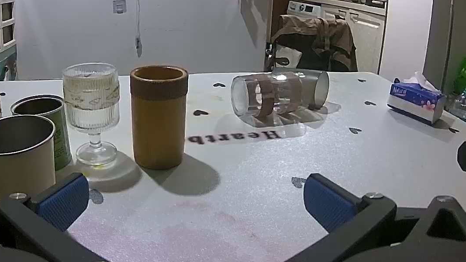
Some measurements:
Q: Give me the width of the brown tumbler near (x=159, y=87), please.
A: For the brown tumbler near (x=159, y=87), the width is 2.6in.
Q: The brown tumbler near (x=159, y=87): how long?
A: A ruler laid along the brown tumbler near (x=159, y=87) would read about 5.2in.
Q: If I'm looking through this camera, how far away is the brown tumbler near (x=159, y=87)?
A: The z-distance from the camera to the brown tumbler near (x=159, y=87) is 14.7in.
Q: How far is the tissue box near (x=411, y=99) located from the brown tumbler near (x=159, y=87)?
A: Between the tissue box near (x=411, y=99) and the brown tumbler near (x=159, y=87), the distance is 20.8in.
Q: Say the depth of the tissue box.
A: Seen from the camera, the tissue box lies at a depth of 22.5in.
